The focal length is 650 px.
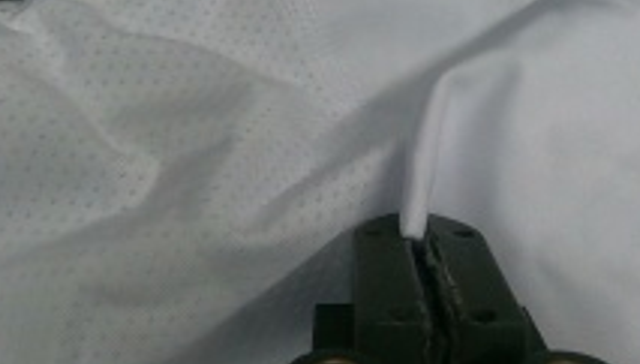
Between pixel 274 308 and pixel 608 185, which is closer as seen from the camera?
pixel 274 308

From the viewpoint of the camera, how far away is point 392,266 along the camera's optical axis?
0.088m

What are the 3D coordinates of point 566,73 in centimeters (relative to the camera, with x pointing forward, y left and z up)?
(12.4, -4.7, 2.1)

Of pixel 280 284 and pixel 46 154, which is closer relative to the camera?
pixel 280 284

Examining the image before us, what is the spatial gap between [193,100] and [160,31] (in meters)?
0.020

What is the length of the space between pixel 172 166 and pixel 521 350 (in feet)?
0.221

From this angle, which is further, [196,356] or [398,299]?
[196,356]

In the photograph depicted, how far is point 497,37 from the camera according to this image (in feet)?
0.420

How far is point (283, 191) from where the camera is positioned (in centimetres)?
10.2

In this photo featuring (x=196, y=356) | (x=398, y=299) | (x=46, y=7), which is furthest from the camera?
(x=46, y=7)

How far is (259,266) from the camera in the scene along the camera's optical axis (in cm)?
10.0

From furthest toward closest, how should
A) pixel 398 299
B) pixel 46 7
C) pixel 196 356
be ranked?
pixel 46 7, pixel 196 356, pixel 398 299

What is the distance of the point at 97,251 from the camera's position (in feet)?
0.347

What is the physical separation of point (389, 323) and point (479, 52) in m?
0.067

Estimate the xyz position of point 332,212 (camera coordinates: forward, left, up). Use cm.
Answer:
(9.8, -0.2, -0.5)

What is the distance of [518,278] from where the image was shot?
0.112 meters

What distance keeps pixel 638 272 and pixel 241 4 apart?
9.6cm

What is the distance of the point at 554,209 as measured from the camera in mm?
116

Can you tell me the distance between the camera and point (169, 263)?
10.6 centimetres

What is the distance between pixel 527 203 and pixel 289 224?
44mm

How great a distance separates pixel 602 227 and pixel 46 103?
10.3cm

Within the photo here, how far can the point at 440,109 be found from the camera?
11.2 centimetres

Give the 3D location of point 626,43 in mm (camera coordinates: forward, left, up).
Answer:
(136, -65, 29)
